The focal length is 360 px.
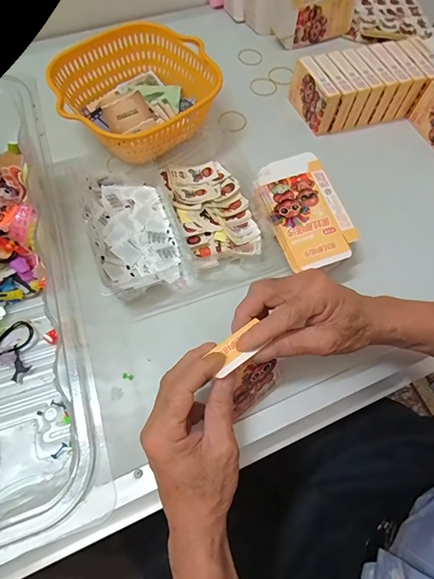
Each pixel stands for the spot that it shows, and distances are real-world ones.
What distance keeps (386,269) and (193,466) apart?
52.3cm

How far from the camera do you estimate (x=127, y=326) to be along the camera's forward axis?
16.15 inches

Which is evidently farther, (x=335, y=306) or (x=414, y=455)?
(x=414, y=455)

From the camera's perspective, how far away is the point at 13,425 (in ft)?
1.204

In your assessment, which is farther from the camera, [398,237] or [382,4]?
[382,4]

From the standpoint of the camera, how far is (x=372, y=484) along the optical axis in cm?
42.3

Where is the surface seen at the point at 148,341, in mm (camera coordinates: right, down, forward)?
(-78, 60, 411)

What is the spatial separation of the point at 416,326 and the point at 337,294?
0.084 m

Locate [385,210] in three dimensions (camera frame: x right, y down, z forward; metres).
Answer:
(0.287, -0.134, 0.616)

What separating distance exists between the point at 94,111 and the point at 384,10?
65.3 cm

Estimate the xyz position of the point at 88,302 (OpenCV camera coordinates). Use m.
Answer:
(-0.143, 0.015, 0.402)

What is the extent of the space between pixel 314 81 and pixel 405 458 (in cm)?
51.4

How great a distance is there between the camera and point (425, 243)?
59.8 centimetres

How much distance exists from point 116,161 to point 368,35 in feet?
1.815

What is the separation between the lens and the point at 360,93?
517 mm

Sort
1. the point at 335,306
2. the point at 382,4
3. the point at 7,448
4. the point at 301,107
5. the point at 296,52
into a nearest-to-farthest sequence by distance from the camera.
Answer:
the point at 335,306 < the point at 7,448 < the point at 301,107 < the point at 296,52 < the point at 382,4

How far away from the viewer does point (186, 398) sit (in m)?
0.283

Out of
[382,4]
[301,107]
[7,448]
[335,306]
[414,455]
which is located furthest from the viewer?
[382,4]

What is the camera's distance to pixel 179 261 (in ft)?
1.470

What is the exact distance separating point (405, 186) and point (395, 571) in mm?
522

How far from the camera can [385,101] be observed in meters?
0.551

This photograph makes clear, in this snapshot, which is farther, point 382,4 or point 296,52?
point 382,4

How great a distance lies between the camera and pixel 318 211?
1.391 ft
